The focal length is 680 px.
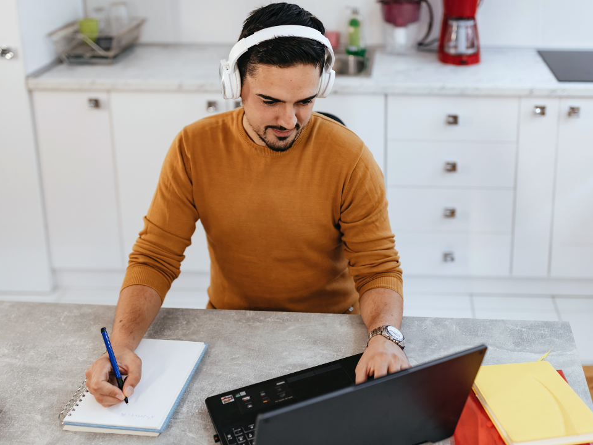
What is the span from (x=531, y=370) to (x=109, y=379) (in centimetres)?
71

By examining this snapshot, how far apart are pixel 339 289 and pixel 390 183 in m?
1.08

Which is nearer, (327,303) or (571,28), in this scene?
(327,303)

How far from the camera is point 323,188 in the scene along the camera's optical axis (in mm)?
1484

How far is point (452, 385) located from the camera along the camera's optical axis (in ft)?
3.13

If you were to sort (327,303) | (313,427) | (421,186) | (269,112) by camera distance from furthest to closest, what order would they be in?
(421,186) > (327,303) > (269,112) > (313,427)

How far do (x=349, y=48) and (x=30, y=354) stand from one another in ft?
6.59

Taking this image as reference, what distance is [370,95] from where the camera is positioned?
8.26 ft

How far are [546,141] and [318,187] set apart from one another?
1384 millimetres

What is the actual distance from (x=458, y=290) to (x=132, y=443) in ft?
6.73

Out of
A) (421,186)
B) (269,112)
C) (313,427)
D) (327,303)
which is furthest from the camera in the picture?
(421,186)

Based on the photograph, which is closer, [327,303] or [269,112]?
[269,112]

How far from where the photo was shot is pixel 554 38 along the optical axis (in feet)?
9.64

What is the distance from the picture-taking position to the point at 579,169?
2566 mm

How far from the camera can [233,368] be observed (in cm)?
120

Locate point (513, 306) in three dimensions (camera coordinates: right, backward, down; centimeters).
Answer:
(87, -276, 34)

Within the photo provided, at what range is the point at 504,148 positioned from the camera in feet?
8.38

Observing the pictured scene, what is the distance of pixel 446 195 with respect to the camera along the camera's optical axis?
265 centimetres

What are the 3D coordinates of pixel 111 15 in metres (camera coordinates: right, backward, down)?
(-0.81, -2.98, -0.91)

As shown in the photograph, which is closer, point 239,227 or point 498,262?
point 239,227

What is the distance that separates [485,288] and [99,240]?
1613 millimetres

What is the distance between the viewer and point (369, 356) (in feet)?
3.86

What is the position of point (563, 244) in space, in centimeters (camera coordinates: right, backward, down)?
(105, -269, 9)
